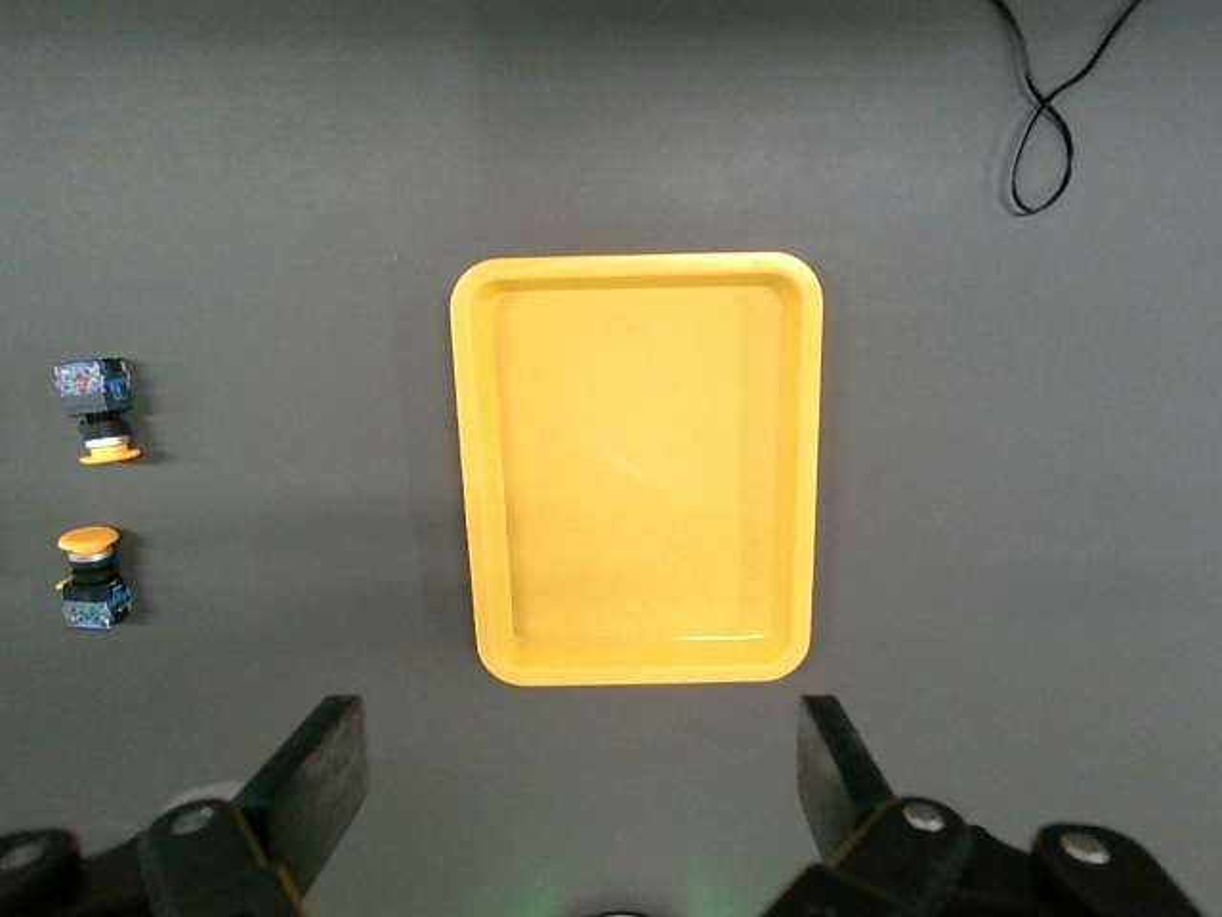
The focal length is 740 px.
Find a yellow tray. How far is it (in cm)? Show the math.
Location: (638, 469)
Opposite edges: (636, 257), (644, 683)
Size in the image = sqrt((644 - 636)^2 + (683 - 257)^2) = 426 px
True size ≈ 33.4 cm
Distance from the camera = focal length * true size / size in the image = 740 * 33.4 / 426 = 58.0 cm
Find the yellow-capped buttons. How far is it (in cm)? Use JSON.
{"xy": [96, 411], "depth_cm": 55.5}
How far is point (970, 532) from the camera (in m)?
0.590
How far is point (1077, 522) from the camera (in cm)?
58.6
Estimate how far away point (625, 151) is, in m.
0.529
